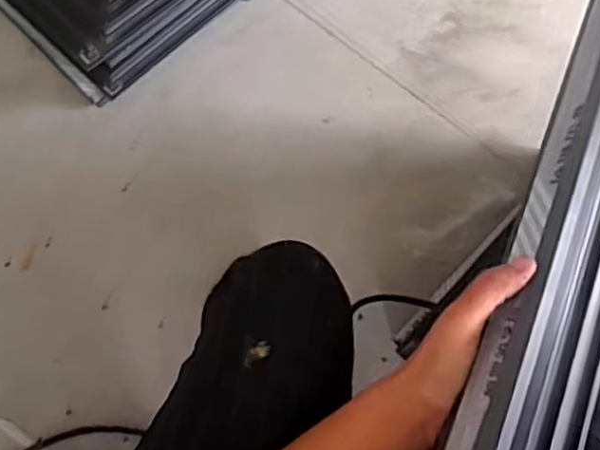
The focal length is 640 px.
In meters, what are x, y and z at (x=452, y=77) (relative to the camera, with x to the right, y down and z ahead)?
(0.289, -0.290, 1.270)

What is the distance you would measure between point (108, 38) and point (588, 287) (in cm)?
67.2

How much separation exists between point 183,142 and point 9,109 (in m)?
0.317

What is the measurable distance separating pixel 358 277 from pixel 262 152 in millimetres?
261

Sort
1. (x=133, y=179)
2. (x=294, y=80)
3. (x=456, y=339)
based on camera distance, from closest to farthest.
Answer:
1. (x=456, y=339)
2. (x=133, y=179)
3. (x=294, y=80)

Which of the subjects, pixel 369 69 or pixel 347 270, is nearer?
pixel 347 270

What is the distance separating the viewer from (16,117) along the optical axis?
1044 millimetres

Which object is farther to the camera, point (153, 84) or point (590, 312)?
point (153, 84)

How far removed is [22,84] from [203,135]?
0.338 meters

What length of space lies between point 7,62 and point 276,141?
19.86 inches

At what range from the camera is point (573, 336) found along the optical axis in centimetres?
47.1

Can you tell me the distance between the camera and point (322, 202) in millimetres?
1075

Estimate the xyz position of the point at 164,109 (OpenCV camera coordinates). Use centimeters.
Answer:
(-24.0, -20.6, 109.6)

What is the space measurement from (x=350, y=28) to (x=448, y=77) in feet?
0.685

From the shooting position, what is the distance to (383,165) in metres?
1.091

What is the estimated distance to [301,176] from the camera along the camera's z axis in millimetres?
1090

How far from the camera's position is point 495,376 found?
0.424 m

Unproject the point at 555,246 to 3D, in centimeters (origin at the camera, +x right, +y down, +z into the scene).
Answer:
(16.3, 1.1, 45.4)

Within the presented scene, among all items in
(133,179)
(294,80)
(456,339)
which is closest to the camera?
(456,339)

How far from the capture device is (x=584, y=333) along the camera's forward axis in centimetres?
47.3

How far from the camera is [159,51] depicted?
1056 mm

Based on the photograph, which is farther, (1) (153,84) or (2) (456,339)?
(1) (153,84)

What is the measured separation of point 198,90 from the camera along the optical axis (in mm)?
1115
